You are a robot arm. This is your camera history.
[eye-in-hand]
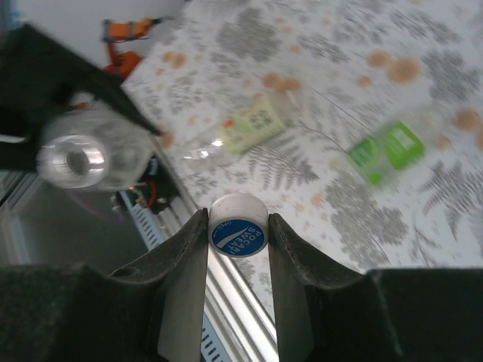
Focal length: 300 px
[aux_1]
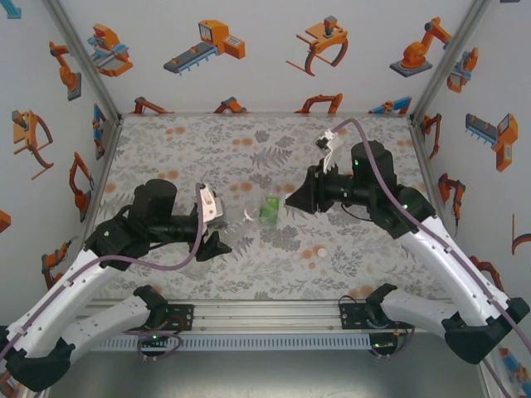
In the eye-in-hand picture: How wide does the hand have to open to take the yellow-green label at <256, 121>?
6.3 cm.

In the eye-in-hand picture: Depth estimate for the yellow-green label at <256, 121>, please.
45.4 cm.

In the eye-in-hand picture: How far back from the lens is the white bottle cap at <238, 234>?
13.8 cm.

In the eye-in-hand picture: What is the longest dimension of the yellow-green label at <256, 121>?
9.9 cm.

